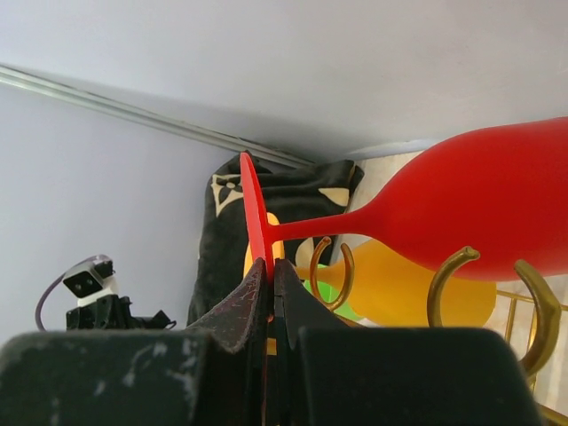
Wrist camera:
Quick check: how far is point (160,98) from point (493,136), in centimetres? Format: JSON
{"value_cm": 70.9}
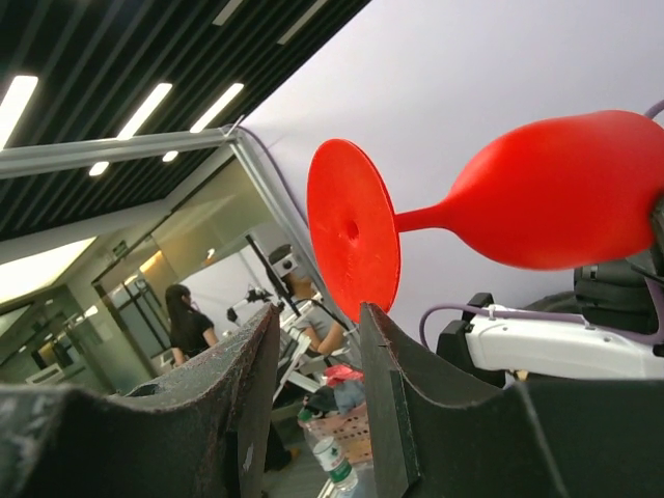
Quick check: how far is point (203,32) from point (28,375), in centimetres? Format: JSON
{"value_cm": 455.0}
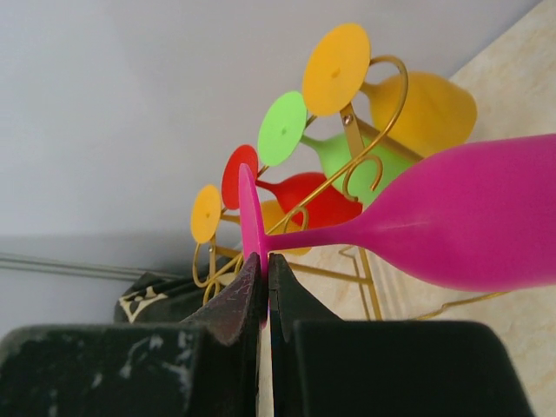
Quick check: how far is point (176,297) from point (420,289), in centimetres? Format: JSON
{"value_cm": 61.8}
